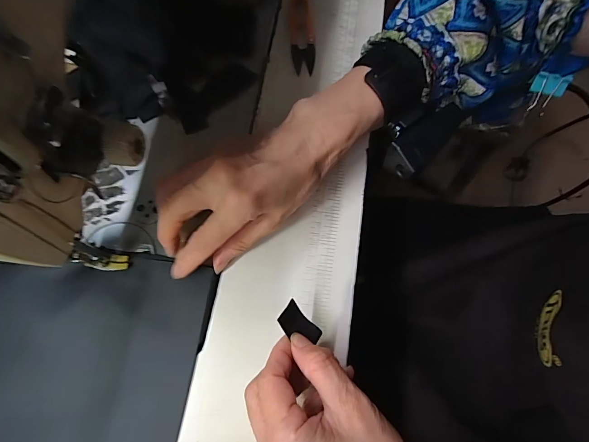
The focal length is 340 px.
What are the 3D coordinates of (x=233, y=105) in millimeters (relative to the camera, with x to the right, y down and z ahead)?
(-59, -111, 339)

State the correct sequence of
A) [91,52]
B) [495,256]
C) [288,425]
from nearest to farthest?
1. [288,425]
2. [91,52]
3. [495,256]

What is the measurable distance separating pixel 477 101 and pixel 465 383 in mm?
345

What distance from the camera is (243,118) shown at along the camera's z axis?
334mm

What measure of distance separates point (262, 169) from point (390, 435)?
17.6cm

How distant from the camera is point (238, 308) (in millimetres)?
267

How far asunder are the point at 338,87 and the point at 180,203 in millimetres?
149

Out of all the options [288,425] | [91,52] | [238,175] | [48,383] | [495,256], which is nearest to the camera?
[288,425]

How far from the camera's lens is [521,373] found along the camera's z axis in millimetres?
345

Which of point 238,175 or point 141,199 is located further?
point 141,199

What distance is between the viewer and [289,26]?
36.6 cm

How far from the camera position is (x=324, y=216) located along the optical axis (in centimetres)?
29.6

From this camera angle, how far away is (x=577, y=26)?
239mm

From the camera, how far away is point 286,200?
0.248 meters

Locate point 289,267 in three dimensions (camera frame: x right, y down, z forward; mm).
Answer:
(-4, 39, 280)

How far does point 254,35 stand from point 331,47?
82 mm

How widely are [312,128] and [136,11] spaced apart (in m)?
0.235

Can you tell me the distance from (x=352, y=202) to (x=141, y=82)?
0.232 metres

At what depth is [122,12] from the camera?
0.345 meters

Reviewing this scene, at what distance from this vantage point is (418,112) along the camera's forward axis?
27.8 centimetres

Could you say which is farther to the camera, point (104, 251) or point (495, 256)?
point (495, 256)

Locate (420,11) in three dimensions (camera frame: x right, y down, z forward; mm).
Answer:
(97, -160, 273)
